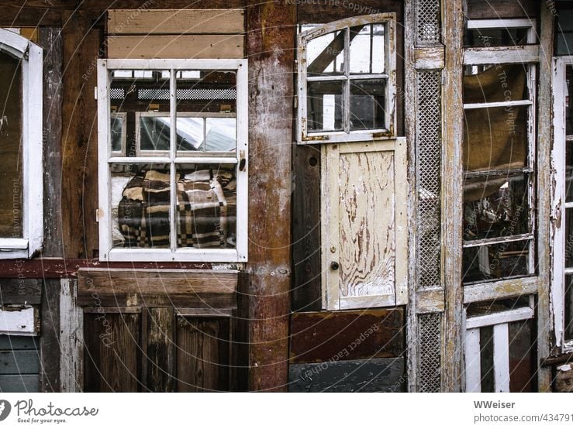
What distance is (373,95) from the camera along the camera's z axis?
3.25m

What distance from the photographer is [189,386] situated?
329 centimetres

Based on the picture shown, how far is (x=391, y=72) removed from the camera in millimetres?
3211

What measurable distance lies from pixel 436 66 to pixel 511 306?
146 cm

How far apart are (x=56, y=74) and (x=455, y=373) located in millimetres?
2766

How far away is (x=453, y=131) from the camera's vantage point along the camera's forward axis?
3321 mm

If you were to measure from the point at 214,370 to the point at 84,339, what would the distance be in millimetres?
723

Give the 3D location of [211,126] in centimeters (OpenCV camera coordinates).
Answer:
(-40, -47, 318)

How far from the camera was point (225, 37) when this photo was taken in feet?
10.3

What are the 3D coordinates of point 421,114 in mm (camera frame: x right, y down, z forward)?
(738, -549, 3291)

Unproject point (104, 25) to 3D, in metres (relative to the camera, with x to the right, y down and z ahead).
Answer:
(-0.95, -0.98, 3.14)

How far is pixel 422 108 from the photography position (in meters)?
3.29

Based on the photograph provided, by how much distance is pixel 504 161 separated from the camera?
343 cm

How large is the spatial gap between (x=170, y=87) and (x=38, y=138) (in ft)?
2.47

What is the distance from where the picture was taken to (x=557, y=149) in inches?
135

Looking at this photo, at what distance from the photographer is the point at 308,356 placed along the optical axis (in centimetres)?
335

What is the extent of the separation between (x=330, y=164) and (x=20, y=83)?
1.70 metres

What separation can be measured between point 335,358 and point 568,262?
5.05 feet
